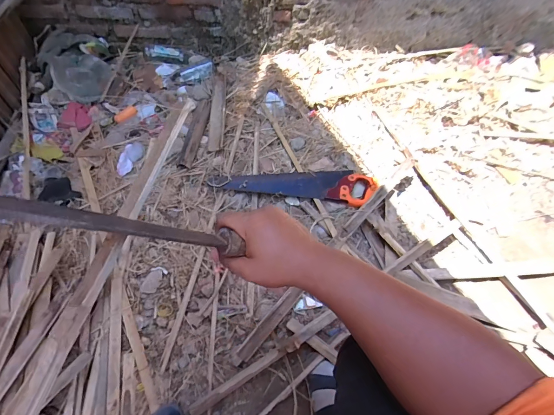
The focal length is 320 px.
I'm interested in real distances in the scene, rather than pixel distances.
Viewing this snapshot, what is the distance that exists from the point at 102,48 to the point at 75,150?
0.53 metres

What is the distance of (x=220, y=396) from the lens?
670mm

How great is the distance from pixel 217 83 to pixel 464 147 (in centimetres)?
90.0

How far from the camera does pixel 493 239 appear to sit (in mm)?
939

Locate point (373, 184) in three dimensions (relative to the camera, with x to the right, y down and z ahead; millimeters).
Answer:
(289, -69, 952)

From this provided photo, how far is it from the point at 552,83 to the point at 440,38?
49.9cm

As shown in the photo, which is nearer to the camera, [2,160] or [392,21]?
[2,160]

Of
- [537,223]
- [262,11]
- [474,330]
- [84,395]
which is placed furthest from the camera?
[262,11]

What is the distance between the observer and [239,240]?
34.5cm

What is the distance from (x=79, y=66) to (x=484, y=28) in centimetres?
170.8

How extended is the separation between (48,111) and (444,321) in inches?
51.34

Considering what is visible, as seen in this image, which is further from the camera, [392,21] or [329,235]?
[392,21]

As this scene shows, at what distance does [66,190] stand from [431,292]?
106.6cm

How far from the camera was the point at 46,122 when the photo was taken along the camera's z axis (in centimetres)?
107.5

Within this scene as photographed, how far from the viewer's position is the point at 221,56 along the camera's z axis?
132.7cm

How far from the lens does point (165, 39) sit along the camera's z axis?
1.28m

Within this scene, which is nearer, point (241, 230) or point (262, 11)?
point (241, 230)

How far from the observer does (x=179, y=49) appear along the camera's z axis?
4.248ft

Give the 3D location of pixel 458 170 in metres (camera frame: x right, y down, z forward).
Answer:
(0.585, -0.120, 1.027)

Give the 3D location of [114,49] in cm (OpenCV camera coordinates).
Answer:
(-66.4, -64.3, 129.6)

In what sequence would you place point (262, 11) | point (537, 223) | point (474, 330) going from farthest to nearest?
point (262, 11)
point (537, 223)
point (474, 330)

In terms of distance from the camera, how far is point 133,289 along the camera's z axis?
31.49 inches

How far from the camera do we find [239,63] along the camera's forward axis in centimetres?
131.1
